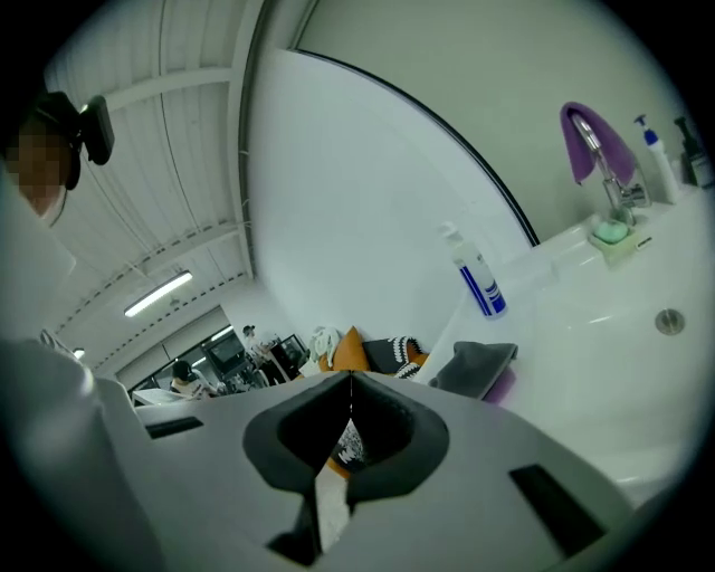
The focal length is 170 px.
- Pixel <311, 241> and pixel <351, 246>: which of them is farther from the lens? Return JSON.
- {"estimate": "pixel <311, 241>"}
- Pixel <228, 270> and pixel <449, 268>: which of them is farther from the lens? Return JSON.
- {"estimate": "pixel <228, 270>"}
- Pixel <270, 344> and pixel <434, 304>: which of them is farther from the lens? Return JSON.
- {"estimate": "pixel <270, 344>"}
